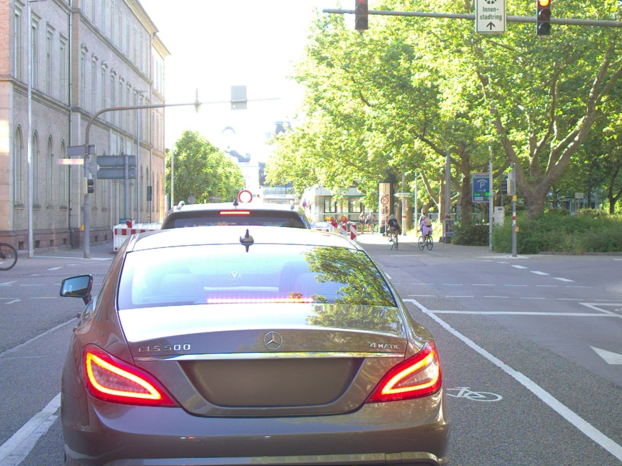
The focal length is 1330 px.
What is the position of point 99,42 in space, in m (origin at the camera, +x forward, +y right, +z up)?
(59.49, -9.48, 8.50)

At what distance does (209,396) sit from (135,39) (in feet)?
224

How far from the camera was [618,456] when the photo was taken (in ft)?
28.0

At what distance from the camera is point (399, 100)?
2691 inches

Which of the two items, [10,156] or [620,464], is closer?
[620,464]

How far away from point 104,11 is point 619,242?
2622 centimetres

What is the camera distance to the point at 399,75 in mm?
65705

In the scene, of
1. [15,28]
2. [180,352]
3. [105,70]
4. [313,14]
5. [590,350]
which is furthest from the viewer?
[313,14]

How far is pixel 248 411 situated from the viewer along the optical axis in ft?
18.6

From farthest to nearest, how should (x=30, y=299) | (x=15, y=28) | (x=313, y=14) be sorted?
(x=313, y=14), (x=15, y=28), (x=30, y=299)

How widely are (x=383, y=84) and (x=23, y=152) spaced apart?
3195 cm

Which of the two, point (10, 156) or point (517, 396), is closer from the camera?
point (517, 396)

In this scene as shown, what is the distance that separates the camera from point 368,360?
5.73 m

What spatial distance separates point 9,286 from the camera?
28181mm

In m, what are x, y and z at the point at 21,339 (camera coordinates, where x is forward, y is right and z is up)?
(16.49, -3.60, -1.31)

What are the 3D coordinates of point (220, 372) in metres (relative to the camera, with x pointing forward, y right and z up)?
(5.72, -0.39, -0.59)

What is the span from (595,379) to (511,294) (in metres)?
13.0

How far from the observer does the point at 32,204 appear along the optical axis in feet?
152

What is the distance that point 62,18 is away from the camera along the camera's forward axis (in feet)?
170

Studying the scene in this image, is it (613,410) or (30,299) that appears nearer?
(613,410)

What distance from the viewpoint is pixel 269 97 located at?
157 ft

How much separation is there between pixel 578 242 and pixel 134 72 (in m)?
31.2

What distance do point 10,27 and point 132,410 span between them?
4020 cm
